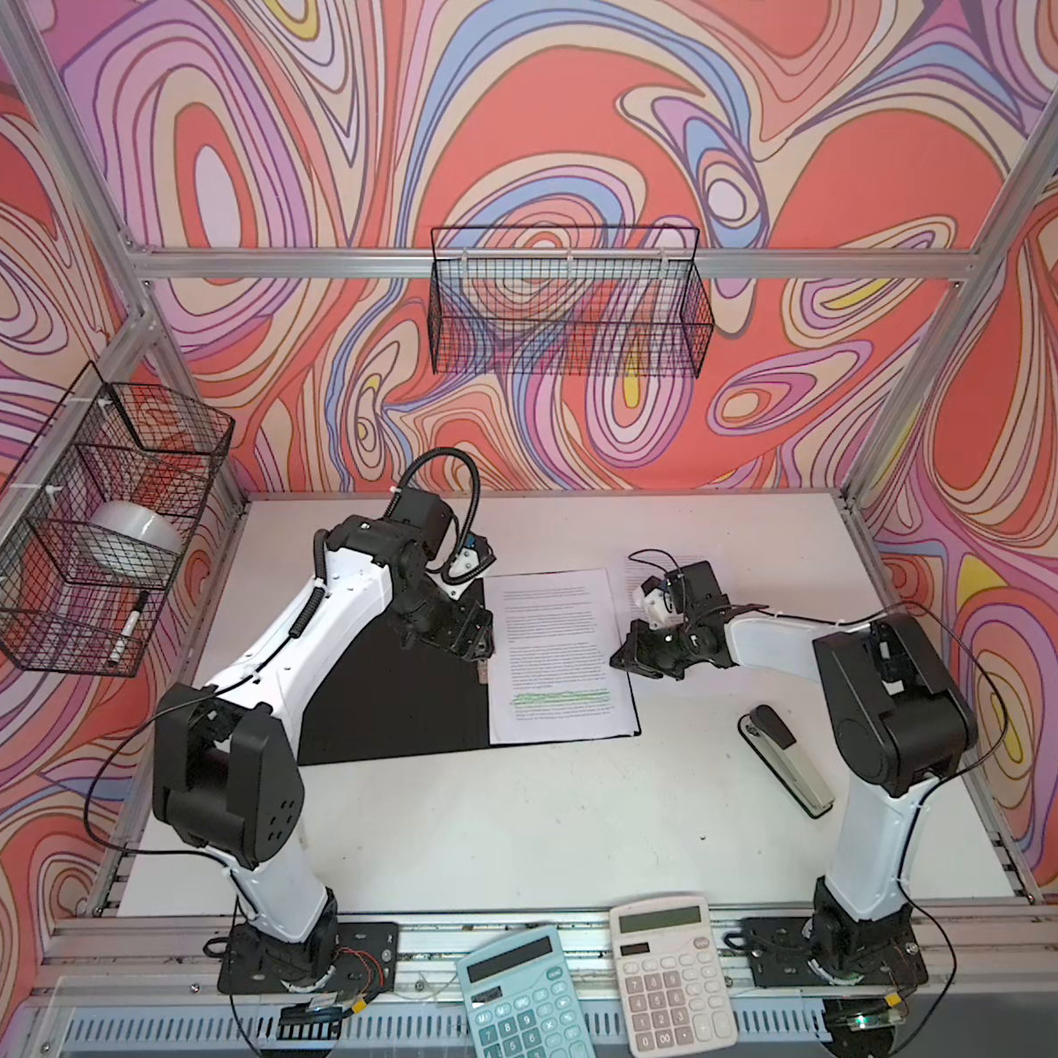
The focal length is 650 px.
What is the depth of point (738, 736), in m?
0.93
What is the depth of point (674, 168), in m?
0.87
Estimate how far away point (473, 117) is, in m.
0.81
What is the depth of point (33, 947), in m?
0.73
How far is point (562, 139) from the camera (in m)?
0.84
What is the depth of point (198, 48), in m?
0.75
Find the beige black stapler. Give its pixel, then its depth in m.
(762, 724), 0.897 m
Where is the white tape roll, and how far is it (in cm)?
(165, 532), 75.5 cm
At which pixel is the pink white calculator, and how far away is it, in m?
(675, 995), 0.709 m
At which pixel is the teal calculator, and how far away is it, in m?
(522, 998), 0.700 m
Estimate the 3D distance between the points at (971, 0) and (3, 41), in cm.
107.8
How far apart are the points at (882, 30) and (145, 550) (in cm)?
103.6
